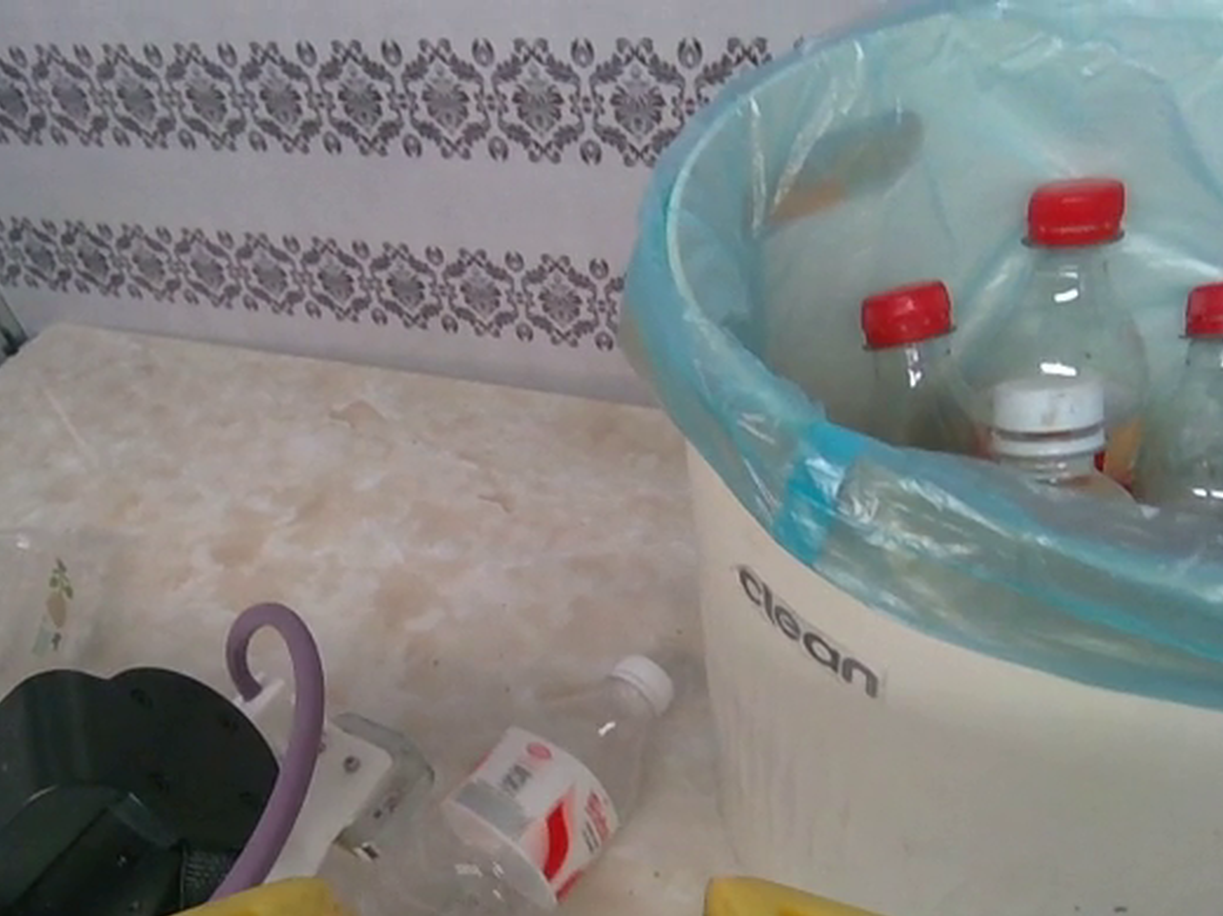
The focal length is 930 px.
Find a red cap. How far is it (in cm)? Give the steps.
Position in the image: (1071, 212)
Edges: (1077, 179), (1077, 245)
Span in pixels = 245 - 179 = 66 px
Actual span ≈ 2.2 cm
Distance = focal length · actual span / span in pixels = 930 · 2.2 / 66 = 31.0 cm
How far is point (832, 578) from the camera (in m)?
0.185
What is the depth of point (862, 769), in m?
0.256
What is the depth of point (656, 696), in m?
0.453
